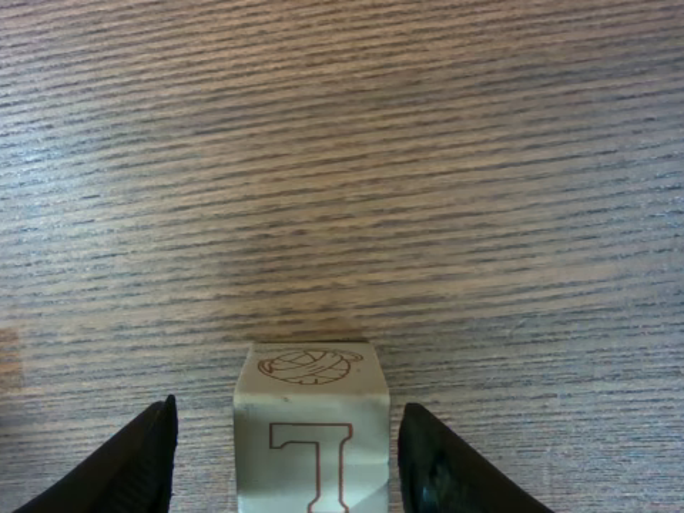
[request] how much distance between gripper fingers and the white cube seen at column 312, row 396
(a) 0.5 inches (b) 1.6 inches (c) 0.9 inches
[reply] a
